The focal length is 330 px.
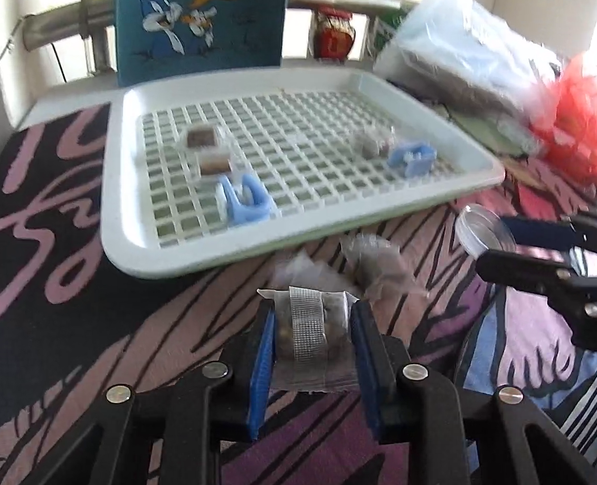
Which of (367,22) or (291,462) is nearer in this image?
(291,462)

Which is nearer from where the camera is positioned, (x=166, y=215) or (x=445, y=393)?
(x=445, y=393)

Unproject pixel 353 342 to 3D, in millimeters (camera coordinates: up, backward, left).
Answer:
(-35, -108, -19)

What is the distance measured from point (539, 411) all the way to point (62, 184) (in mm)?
320

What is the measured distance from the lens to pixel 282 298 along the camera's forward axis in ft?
0.390

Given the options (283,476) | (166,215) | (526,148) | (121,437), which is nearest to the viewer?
(121,437)

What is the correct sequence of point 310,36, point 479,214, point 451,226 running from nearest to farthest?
point 479,214 → point 451,226 → point 310,36

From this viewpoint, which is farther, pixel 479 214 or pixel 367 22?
pixel 367 22

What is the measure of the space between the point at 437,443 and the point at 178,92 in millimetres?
358

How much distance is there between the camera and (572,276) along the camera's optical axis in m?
0.114

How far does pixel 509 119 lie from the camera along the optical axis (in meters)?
0.382

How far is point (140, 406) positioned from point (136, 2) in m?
0.471

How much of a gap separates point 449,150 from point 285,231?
0.734ft

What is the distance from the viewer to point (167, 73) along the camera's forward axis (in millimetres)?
400

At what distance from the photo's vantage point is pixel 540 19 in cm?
137.4

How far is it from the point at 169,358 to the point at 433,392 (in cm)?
12.5

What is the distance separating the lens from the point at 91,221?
19.7cm

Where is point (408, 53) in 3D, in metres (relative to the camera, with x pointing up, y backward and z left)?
(0.301, -0.433, -0.175)

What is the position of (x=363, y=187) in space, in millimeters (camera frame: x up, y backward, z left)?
(41, -238, -49)

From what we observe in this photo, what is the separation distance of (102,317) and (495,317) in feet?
0.778

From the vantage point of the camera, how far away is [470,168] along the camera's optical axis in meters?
0.275

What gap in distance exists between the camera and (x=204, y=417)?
0.063m

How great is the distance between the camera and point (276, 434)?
0.127m
